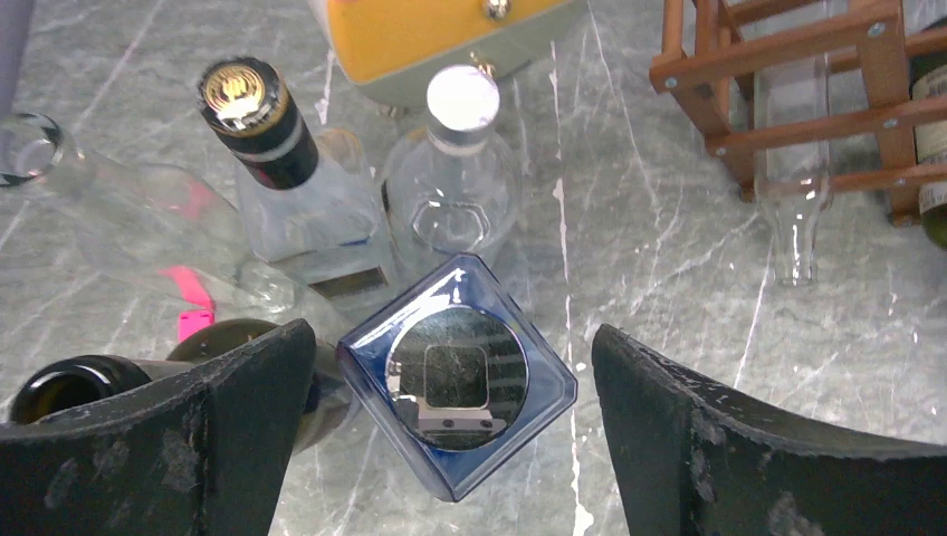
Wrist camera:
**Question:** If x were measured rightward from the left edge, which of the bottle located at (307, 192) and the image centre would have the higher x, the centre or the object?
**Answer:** the centre

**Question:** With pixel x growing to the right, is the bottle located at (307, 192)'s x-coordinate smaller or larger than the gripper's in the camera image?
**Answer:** smaller

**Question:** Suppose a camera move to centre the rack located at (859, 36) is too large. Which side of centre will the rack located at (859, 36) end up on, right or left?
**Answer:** left

